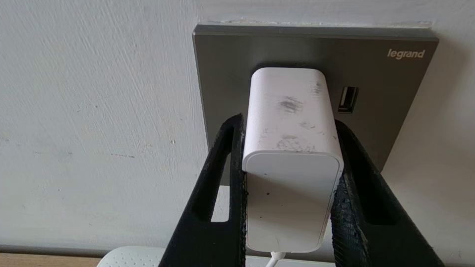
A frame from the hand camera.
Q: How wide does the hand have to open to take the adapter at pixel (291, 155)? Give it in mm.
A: approximately 30 millimeters
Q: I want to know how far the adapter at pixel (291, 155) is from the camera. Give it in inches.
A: approximately 3.7 inches
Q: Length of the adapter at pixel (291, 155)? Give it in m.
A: approximately 0.070 meters
